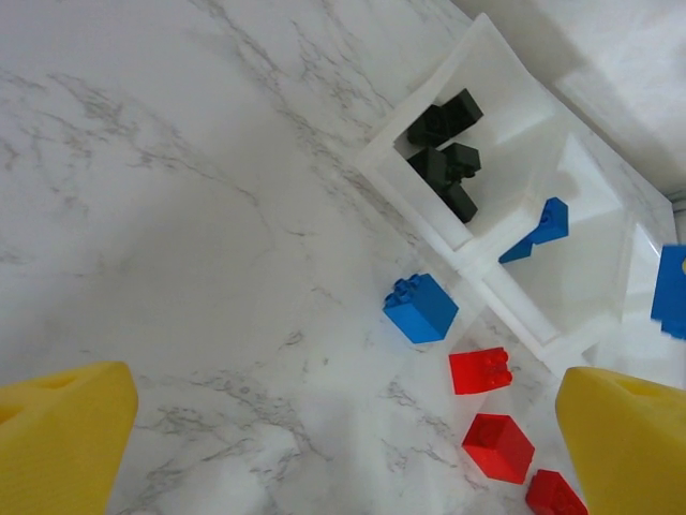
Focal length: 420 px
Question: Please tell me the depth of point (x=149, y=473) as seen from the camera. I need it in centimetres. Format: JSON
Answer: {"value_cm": 20.7}

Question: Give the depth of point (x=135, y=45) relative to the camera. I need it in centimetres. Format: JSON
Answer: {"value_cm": 25.9}

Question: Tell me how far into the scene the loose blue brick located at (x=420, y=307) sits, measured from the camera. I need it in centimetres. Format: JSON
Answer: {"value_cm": 29.3}

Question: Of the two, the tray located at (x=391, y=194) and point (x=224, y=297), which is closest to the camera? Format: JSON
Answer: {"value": "point (x=224, y=297)"}

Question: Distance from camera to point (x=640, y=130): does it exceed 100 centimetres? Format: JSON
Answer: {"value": false}

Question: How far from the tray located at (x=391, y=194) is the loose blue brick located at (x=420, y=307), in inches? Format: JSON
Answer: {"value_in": 3.3}

